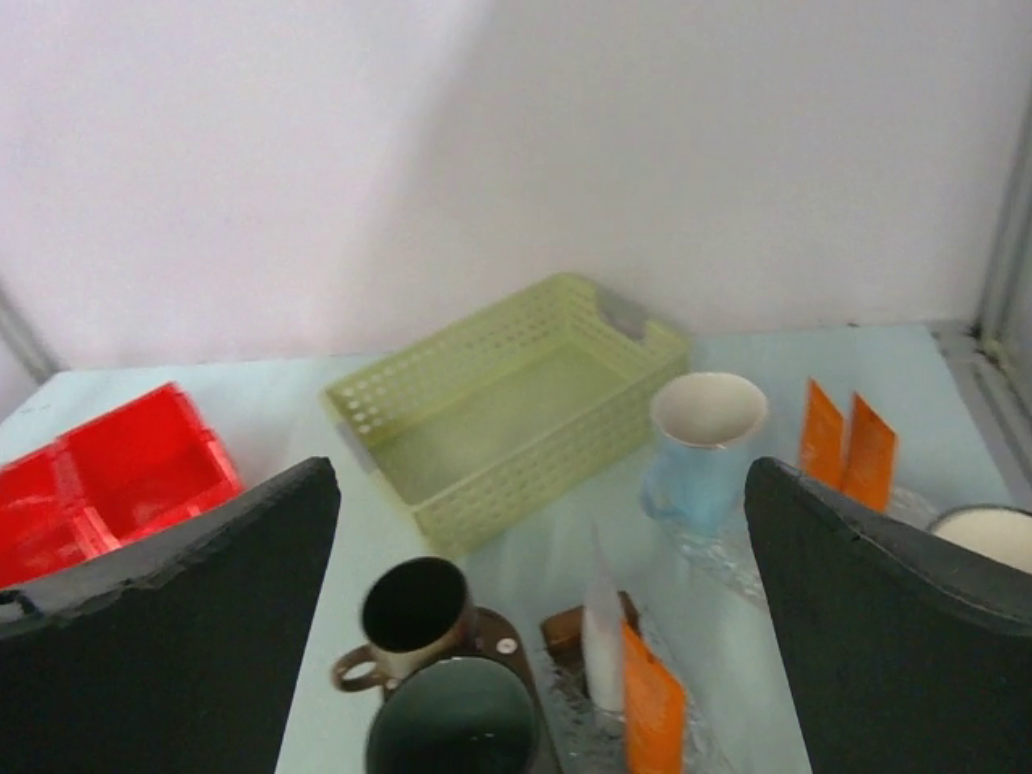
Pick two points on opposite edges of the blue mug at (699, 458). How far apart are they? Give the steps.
True size ~ 11.7 cm
Edges: (687, 526), (715, 373)
Apparent size = sqrt((715 - 687)**2 + (526 - 373)**2) = 156 px
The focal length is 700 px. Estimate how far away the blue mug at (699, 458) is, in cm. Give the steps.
Depth = focal length * true size / apparent size = 700 * 11.7 / 156 = 52.5 cm
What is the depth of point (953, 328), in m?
0.725
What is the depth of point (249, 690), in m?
0.105
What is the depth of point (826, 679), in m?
0.108
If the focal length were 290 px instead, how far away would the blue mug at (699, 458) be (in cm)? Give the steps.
Depth = focal length * true size / apparent size = 290 * 11.7 / 156 = 21.8 cm
